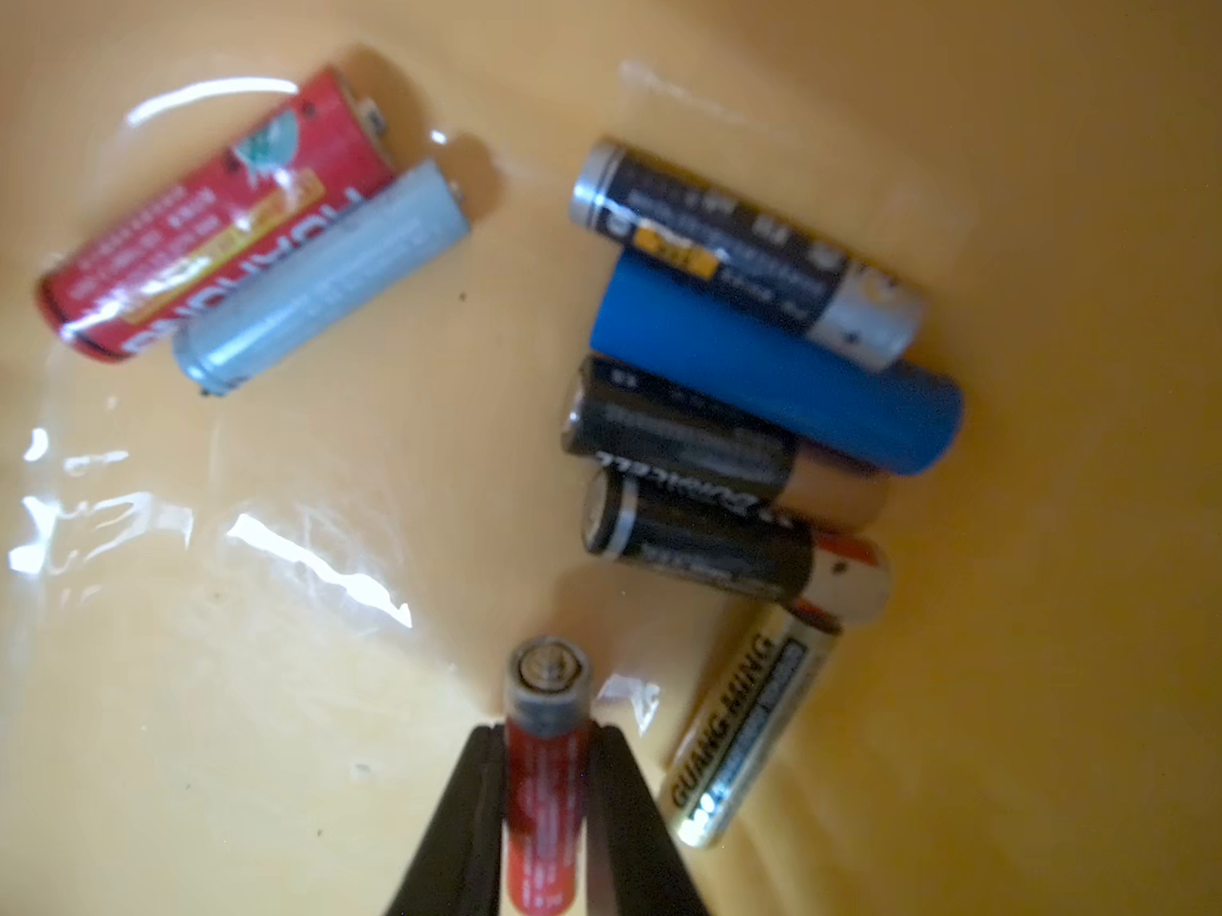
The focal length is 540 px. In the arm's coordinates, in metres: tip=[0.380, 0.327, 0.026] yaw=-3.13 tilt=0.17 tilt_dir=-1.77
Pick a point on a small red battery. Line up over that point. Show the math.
Small red battery: at (543, 809)
Going straight down, the gripper lands at: (539, 754)
Offset right in the image ≈ 0.000 m
Offset up in the image ≈ -0.003 m
Image right, in the arm's axes = (cos(yaw), sin(yaw)) = (cos(-3.13), sin(-3.13)) = (-1.000, -0.012)
Image up, in the arm's axes = (-sin(yaw), cos(yaw)) = (0.012, -1.000)
Move = offset right × image right + offset up × image up = 0.000 × (-1.000, -0.012) + (-0.003) × (0.012, -1.000) = (0.000, 0.003) m
Target = tip + move = (0.380, 0.327) + (0.000, 0.003) = (0.380, 0.330) m
Length of the move = √(0.000² + 0.003²) = 0.003 m
Already lined up (within 0.02 m)? 0.003 < 0.02, so yes
